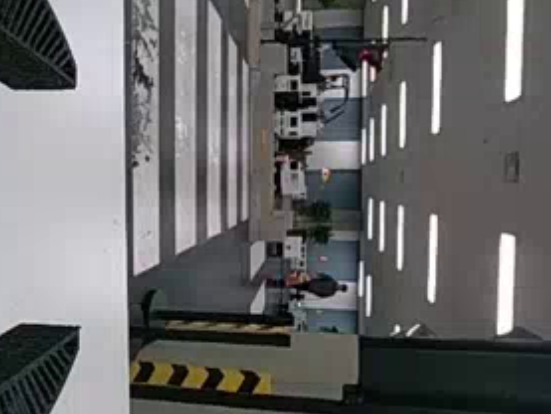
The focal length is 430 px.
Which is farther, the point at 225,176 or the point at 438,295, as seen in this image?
the point at 438,295

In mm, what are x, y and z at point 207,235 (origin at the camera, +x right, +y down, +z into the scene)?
(-645, 272, 4046)

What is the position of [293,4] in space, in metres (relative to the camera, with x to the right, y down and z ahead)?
(0.381, -4.526, 9.685)

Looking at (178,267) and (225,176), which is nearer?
(178,267)

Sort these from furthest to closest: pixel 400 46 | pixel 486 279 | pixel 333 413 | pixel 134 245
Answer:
pixel 400 46
pixel 486 279
pixel 134 245
pixel 333 413

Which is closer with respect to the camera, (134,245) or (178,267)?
(134,245)

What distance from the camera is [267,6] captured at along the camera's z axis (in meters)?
7.257

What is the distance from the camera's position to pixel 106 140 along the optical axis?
20.95 inches

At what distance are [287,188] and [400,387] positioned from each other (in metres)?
7.879

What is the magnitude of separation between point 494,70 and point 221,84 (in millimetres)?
2676

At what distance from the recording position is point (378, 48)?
6.211 meters

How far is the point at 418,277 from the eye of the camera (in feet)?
23.404

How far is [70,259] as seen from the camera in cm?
45.4

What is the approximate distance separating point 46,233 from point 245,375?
1.992m

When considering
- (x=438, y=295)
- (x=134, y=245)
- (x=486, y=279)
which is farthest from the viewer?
(x=438, y=295)

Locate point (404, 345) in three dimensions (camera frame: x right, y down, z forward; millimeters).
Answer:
(435, 470, 1508)

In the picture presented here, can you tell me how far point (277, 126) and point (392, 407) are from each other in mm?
8074

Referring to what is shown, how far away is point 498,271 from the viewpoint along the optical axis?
13.621ft

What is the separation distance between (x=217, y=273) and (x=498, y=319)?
264.8 cm

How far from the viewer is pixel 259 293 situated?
793.0 cm

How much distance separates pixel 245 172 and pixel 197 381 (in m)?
4.101

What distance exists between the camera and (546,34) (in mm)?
3386

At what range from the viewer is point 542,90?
11.271 ft
